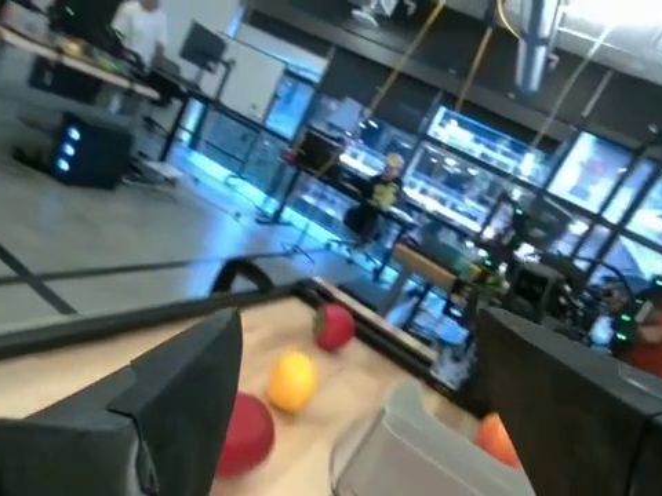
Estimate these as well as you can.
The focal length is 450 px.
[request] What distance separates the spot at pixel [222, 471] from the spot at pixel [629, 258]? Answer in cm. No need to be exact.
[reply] approx. 468 cm
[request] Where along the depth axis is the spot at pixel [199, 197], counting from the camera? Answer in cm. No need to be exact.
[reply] approx. 461 cm
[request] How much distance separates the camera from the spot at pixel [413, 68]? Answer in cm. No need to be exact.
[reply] approx. 450 cm
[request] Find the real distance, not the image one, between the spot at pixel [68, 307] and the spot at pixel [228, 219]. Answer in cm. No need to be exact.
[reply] approx. 255 cm
